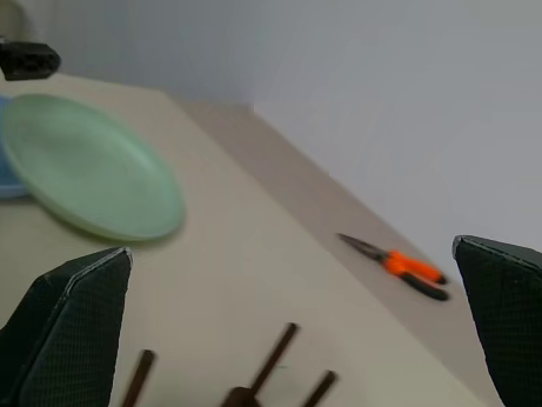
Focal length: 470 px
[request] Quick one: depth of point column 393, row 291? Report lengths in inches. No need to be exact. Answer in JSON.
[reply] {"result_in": 22}
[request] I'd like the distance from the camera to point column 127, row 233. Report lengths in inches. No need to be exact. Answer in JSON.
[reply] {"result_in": 16}
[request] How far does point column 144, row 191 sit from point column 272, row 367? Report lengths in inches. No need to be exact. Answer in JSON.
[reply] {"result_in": 10}
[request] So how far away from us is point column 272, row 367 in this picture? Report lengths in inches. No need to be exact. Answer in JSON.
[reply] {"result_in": 12}
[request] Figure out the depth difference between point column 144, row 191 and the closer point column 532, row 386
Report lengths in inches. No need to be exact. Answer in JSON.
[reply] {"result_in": 17}
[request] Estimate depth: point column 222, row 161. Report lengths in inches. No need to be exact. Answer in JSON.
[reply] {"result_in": 28}
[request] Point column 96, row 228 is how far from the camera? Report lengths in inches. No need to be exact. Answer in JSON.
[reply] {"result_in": 15}
